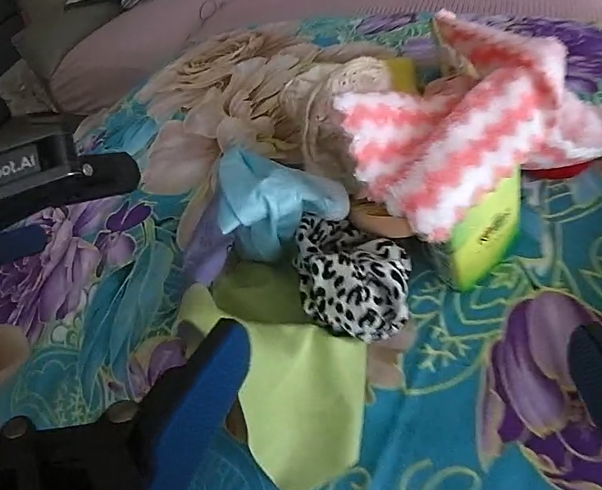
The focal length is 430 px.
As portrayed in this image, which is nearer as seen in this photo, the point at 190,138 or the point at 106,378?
the point at 106,378

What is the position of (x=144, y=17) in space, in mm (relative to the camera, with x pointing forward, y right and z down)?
(976, -451, -574)

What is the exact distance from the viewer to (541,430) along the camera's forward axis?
145 mm

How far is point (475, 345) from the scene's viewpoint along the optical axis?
0.181 metres

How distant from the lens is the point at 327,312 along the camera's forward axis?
175mm

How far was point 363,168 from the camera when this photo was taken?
165 mm

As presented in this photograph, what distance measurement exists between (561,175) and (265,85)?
0.296m

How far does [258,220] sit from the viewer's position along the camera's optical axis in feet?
0.636

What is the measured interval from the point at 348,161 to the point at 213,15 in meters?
0.744

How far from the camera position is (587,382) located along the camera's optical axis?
0.086m

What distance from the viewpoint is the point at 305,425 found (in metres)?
0.179

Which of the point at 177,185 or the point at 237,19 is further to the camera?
the point at 237,19

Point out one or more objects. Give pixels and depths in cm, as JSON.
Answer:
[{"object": "lime green thin cloth", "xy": [308, 401], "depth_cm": 18.2}, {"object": "small green cardboard box", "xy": [485, 241], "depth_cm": 17.9}, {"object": "leopard-print black-and-white fabric scrunchie", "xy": [353, 282], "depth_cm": 16.9}]

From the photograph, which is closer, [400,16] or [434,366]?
[434,366]

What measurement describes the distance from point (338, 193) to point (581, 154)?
13.1cm

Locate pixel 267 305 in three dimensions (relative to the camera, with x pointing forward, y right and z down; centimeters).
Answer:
(23.0, -1.9, 3.2)

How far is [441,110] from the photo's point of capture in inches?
7.54

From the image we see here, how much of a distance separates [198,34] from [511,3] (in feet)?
1.869
